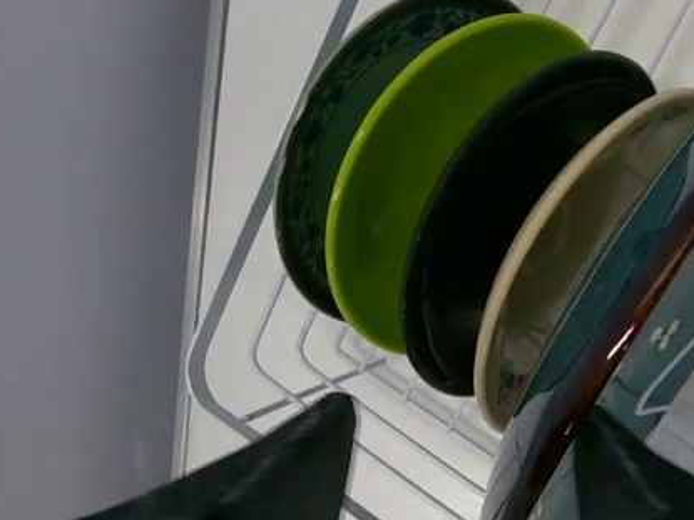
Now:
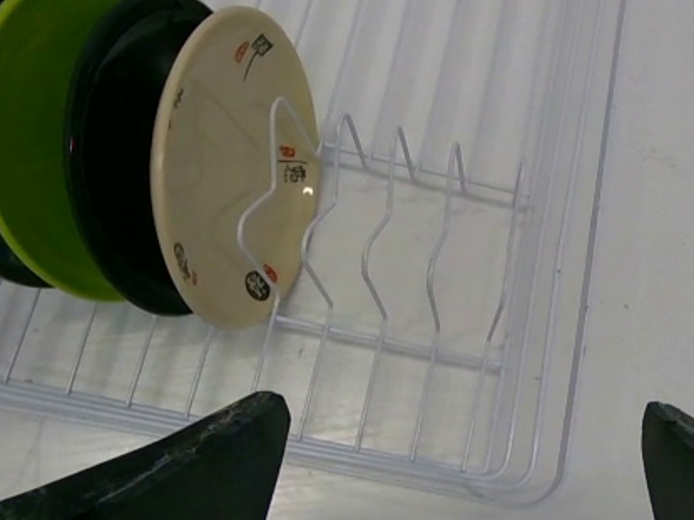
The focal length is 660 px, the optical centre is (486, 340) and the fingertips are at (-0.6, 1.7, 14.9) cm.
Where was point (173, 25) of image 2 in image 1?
[602, 95]
